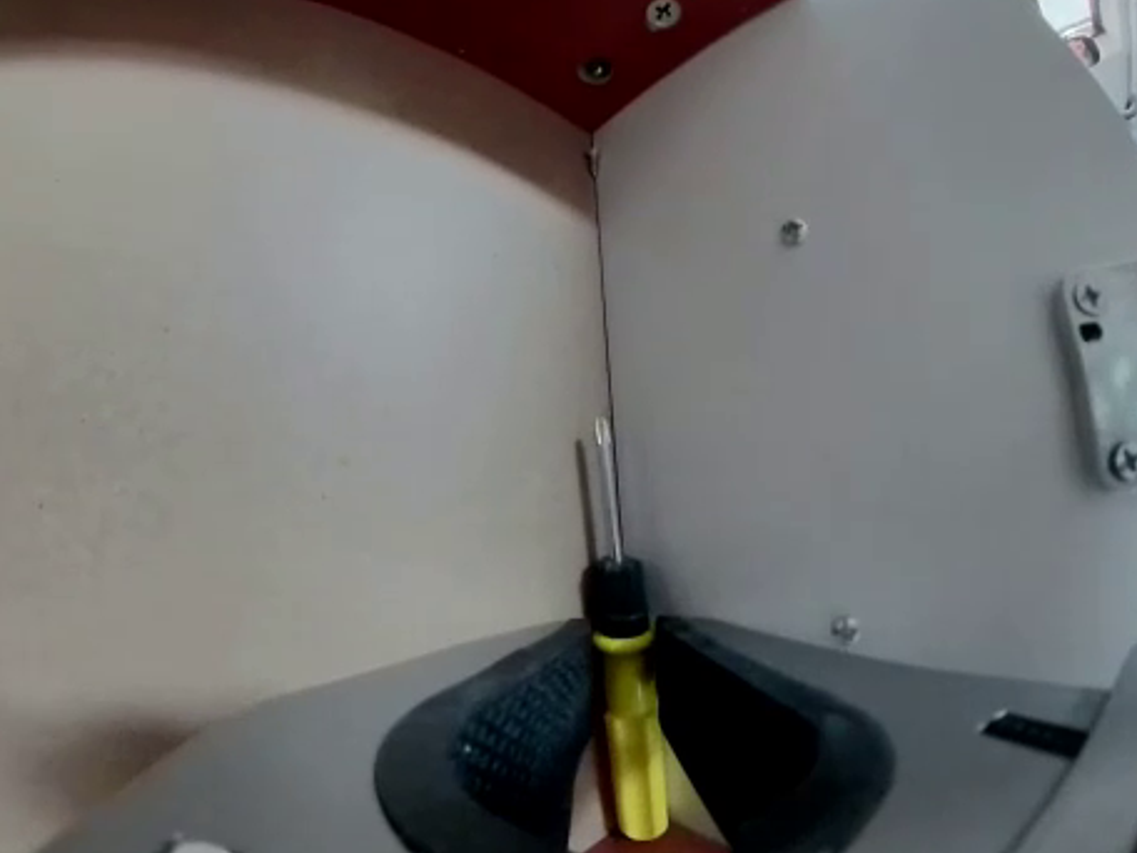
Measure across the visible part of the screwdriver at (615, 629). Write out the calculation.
True size ≈ 1.7 cm
Endpoints: (591, 633), (651, 625)
Apparent size = √((651 - 591)² + (633 - 625)²) = 61 px
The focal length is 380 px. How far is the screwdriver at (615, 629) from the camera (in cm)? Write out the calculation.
Depth = focal length × true size / apparent size = 380 × 1.7 / 61 = 10.6 cm
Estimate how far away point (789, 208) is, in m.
0.08
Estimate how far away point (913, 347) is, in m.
0.06
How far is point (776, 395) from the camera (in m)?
0.08
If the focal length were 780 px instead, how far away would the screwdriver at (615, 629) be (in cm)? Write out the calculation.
Depth = focal length × true size / apparent size = 780 × 1.7 / 61 = 21.7 cm
